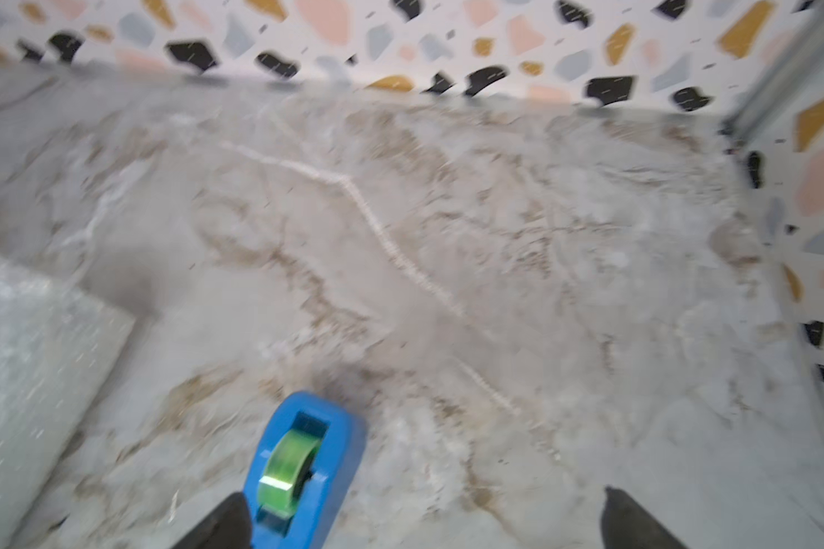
Looking at the image, how far left or right of the fingertips is the bubble wrap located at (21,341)? Give it in m. A rough figure will do. Digits only. Count right as positive.
-0.26
Along the gripper's pointing direction, how far is the fingertip plane from the bubble wrap? Give it in m. A rough figure will do. Digits only.
0.13
